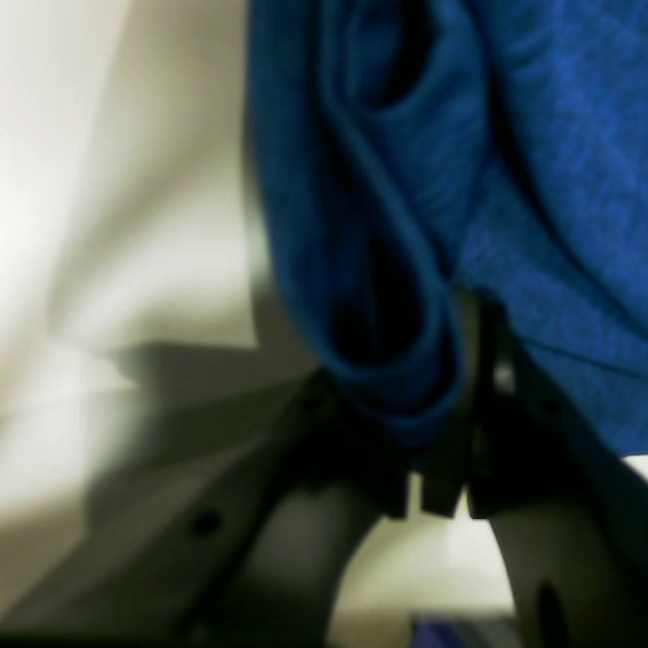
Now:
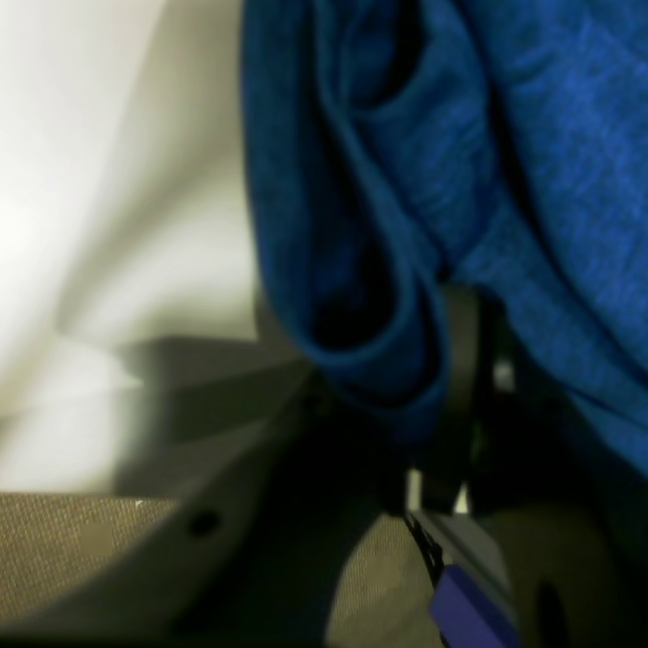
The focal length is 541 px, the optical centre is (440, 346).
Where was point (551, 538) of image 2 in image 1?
on the gripper
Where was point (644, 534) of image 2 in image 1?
on the gripper
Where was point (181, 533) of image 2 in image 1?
on the gripper
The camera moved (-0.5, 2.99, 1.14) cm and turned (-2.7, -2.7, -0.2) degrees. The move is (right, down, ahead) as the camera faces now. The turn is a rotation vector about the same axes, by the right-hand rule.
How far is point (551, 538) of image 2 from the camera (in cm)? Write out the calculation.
Same point in image 1: it moves with the camera, so can't triangulate
Depth by eye ≈ 7.9 cm
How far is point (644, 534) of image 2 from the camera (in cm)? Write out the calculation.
Same point in image 1: it moves with the camera, so can't triangulate
Depth by eye ≈ 6.3 cm
